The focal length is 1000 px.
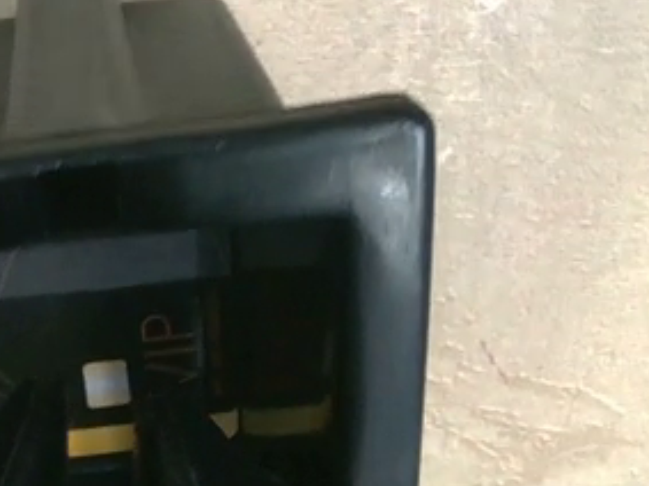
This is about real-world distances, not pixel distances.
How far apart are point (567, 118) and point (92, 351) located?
0.10 metres

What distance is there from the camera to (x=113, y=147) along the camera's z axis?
0.295 ft

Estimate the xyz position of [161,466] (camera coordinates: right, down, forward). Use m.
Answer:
(-0.017, 0.023, 0.105)

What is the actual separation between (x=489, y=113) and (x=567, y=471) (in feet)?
0.31

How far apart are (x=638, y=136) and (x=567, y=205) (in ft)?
0.06

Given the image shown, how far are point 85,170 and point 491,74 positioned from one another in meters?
0.11

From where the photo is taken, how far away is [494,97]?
0.19 metres

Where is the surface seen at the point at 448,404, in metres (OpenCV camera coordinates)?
(0.025, 0.034, 0.225)

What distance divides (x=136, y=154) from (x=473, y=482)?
0.17 meters

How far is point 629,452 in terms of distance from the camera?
246 millimetres

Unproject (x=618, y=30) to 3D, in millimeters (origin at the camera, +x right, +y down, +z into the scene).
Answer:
(51, -38, 190)

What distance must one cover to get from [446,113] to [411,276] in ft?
0.29

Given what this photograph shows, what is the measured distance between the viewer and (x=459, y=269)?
0.21 meters

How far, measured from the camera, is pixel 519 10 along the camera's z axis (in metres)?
0.18

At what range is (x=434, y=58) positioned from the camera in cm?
18.3

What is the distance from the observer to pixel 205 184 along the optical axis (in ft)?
0.31

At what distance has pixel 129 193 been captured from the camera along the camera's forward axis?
0.09 metres

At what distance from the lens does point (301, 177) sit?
0.315 feet
